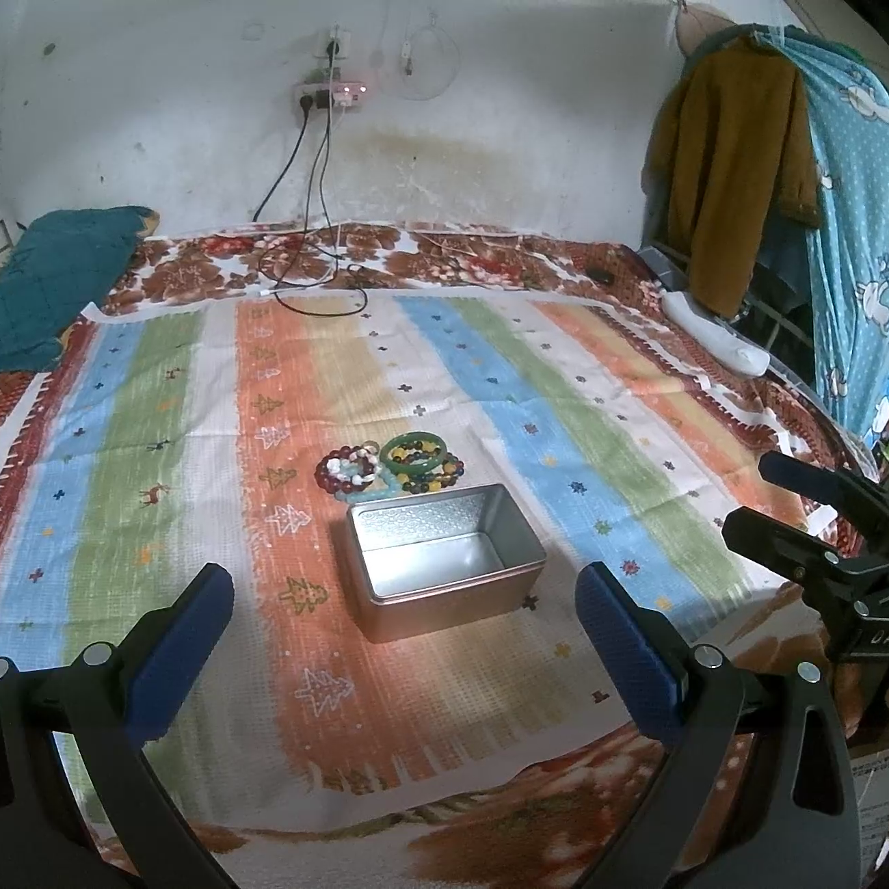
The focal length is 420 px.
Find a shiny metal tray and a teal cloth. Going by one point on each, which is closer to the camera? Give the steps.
Shiny metal tray: pixel (452, 556), depth ≈ 38.1 cm
Teal cloth: pixel (68, 260), depth ≈ 61.5 cm
Depths: 38.1 < 61.5
Closer: shiny metal tray
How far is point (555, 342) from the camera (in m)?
0.791
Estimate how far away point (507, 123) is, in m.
0.935
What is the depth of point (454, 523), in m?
0.385
